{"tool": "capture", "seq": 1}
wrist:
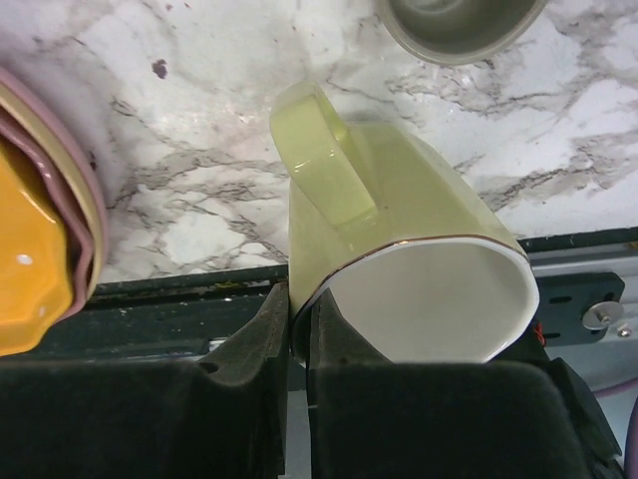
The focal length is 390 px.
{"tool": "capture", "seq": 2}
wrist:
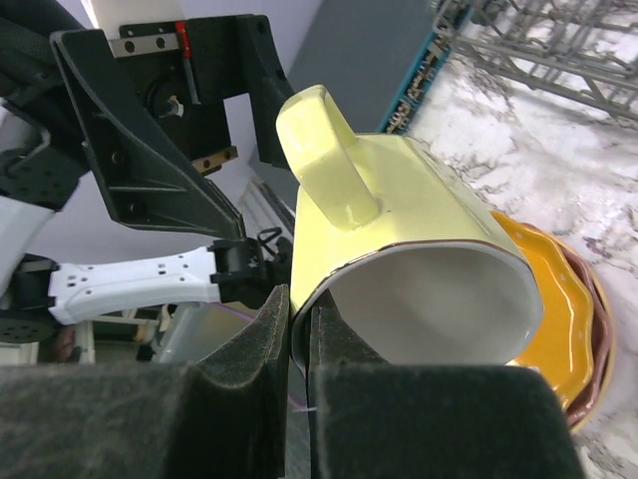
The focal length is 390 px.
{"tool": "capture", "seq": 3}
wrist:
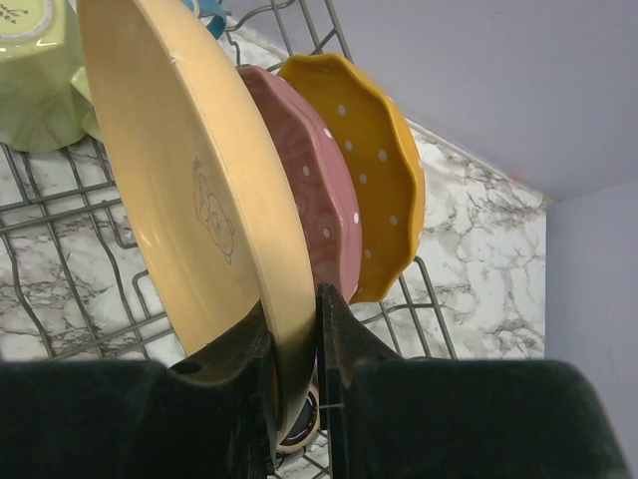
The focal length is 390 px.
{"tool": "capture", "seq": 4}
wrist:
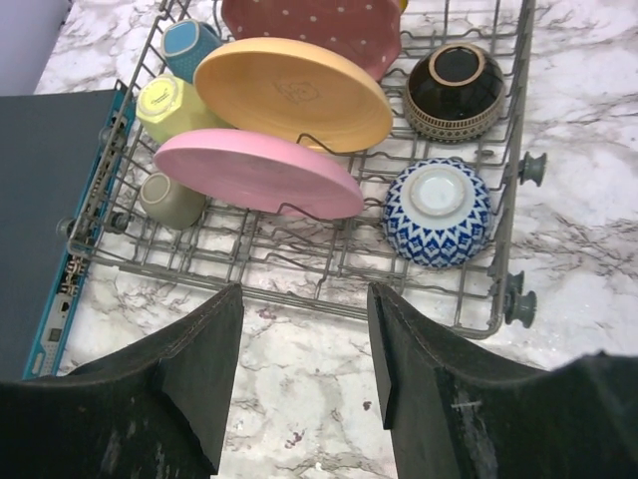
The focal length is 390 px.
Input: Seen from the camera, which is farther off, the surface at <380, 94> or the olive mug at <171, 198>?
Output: the olive mug at <171, 198>
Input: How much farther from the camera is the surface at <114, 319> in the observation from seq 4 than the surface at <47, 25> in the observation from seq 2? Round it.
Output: 26 cm
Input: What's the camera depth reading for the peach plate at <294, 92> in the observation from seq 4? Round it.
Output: approximately 40 cm
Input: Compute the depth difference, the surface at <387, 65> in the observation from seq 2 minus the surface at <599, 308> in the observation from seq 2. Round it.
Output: approximately 23 cm
